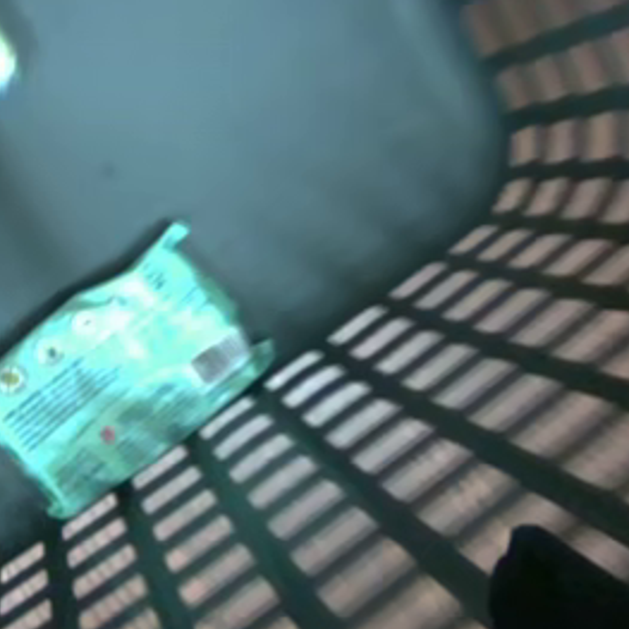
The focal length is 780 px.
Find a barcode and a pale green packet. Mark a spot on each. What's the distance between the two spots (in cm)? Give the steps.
Barcode: pixel (226, 355), depth ≈ 35.0 cm
Pale green packet: pixel (142, 357), depth ≈ 33.7 cm
Gap across the image ≈ 3.6 cm
Depth gap = 35.0 - 33.7 = 1.3 cm
Distance = √(gap across the image² + depth gap²) = √(3.6² + 1.3²) = 3.8 cm
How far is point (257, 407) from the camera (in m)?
0.338
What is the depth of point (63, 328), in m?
0.329
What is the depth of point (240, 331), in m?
0.358
